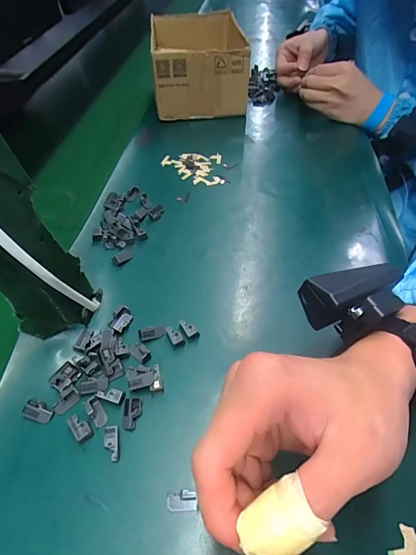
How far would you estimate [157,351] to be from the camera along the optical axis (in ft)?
0.994

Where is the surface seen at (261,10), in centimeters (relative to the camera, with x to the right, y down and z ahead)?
(19.0, -94.0, 121.7)

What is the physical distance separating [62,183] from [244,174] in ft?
2.081

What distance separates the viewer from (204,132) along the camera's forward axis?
1.852 feet

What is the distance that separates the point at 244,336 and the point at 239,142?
34.9 centimetres

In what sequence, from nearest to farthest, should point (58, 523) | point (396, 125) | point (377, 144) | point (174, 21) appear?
point (58, 523) < point (396, 125) < point (377, 144) < point (174, 21)

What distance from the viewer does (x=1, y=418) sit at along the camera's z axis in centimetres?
26.6

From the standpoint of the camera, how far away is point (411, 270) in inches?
11.60

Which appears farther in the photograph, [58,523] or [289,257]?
[289,257]

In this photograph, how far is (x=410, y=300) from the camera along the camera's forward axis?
0.821ft

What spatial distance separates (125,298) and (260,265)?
0.142 metres

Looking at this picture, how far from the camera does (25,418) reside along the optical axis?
0.268 meters

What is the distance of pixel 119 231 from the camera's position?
395 millimetres

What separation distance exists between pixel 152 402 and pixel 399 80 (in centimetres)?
67.1

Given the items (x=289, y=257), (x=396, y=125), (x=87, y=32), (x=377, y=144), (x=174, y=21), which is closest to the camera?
(x=289, y=257)

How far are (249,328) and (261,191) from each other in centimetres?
20.7

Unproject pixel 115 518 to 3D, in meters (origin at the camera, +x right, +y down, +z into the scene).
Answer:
(-0.061, 0.157, 0.228)

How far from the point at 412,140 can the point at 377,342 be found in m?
0.422

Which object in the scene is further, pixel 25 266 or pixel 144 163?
pixel 144 163

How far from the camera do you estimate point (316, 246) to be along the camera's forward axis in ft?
1.222

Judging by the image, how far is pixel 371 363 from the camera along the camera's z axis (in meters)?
0.192

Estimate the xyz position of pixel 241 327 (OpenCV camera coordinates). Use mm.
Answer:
(30, 46, 317)

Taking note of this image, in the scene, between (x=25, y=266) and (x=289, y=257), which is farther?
(x=289, y=257)
